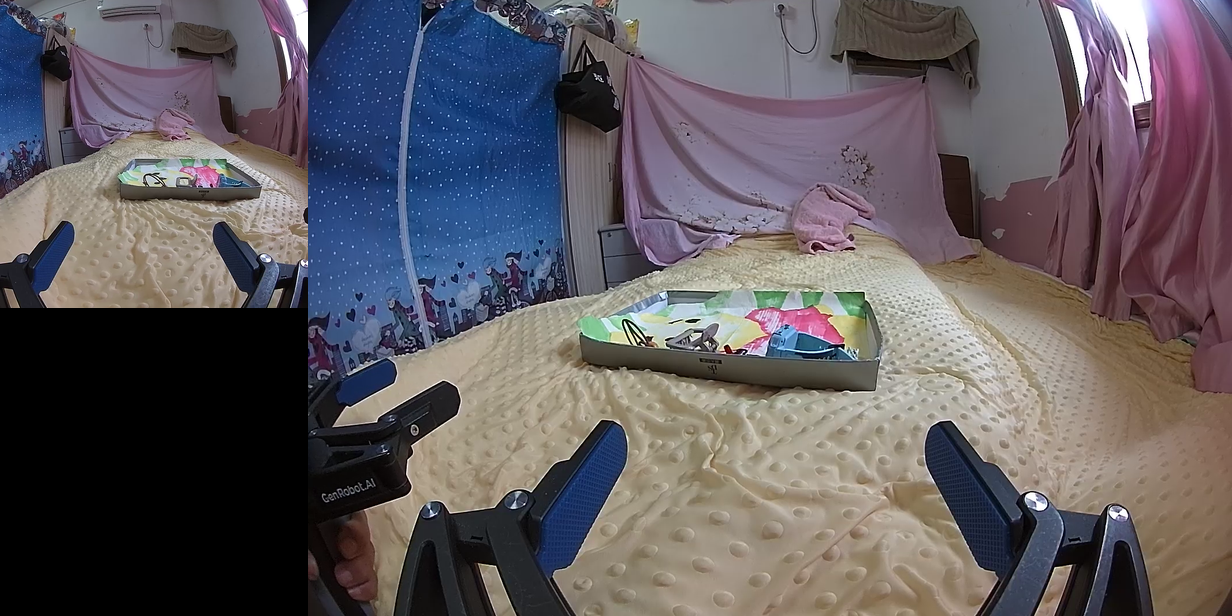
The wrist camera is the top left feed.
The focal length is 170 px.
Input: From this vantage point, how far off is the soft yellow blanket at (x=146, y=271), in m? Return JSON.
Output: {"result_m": 0.167}
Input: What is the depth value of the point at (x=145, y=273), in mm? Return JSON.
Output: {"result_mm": 163}
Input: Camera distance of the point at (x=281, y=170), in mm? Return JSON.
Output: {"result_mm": 756}
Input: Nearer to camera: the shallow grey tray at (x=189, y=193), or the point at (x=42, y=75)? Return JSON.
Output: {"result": "shallow grey tray at (x=189, y=193)"}
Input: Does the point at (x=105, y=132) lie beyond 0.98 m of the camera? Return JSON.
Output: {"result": true}
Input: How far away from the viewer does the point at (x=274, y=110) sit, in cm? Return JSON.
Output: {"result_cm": 115.5}
